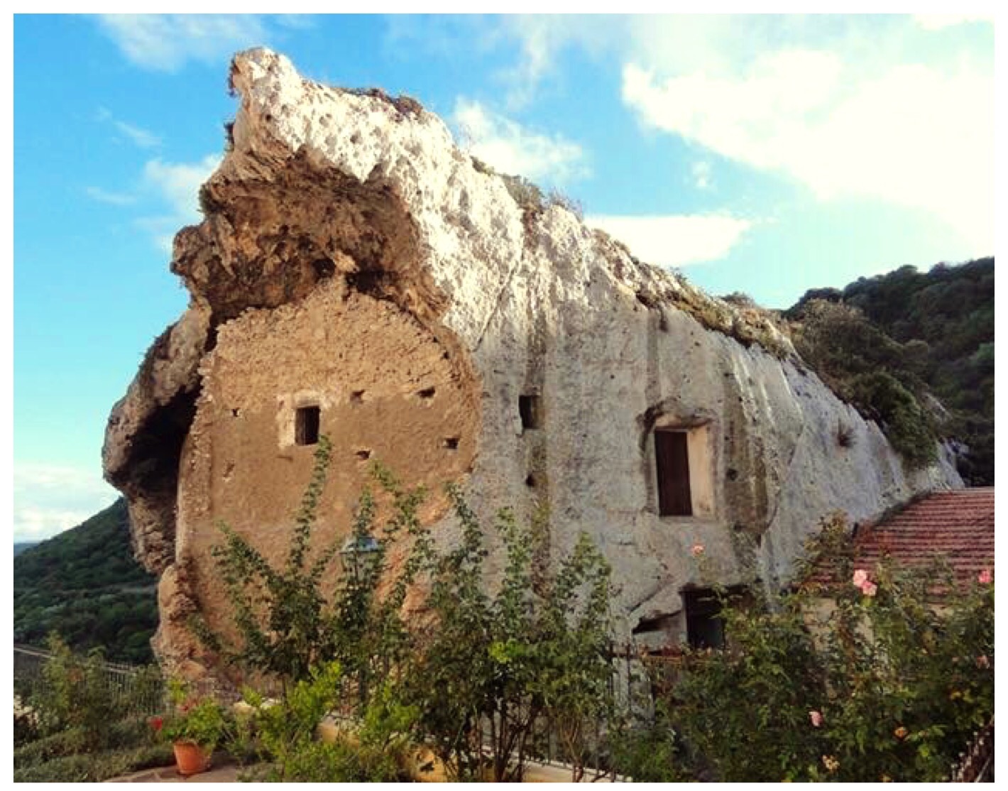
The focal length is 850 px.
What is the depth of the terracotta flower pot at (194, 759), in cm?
710.2
